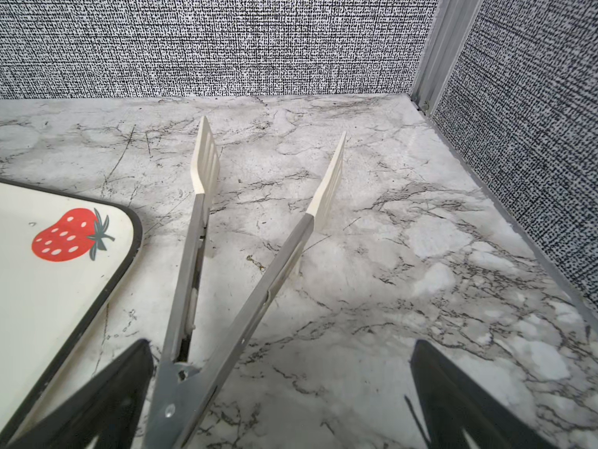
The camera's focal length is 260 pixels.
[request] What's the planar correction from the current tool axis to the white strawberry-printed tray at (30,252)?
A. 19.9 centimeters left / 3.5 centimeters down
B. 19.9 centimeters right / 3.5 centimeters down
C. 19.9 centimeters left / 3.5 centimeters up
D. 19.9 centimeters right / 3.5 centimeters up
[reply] A. 19.9 centimeters left / 3.5 centimeters down
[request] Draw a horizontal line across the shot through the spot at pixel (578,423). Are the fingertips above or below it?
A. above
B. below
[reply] A. above
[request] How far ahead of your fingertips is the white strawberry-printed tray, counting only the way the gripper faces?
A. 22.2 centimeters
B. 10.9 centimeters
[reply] B. 10.9 centimeters
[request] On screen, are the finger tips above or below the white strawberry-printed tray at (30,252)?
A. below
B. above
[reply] A. below
